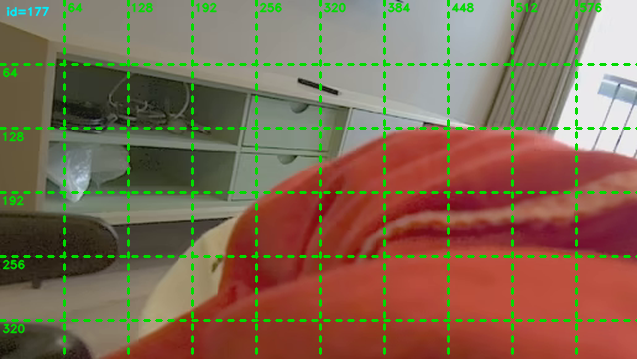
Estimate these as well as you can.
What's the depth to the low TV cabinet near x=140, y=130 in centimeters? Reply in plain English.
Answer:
The low TV cabinet near x=140, y=130 sits about 150 cm away.
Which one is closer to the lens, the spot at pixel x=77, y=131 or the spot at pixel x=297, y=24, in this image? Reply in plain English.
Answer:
It's the spot at pixel x=77, y=131.
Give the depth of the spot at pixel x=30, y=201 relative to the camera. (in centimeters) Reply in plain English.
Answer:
I'd estimate 125 cm.
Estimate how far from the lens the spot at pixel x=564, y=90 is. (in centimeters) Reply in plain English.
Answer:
The depth is 331 cm.
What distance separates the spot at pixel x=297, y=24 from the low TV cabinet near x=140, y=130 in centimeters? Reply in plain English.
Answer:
roughly 82 cm
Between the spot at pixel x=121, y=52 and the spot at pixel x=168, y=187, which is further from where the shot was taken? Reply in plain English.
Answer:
The spot at pixel x=168, y=187, by depth.
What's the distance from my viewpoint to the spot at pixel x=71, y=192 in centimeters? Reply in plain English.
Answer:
136 cm.
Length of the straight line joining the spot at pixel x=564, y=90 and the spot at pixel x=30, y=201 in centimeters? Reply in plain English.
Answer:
Just about 284 cm.
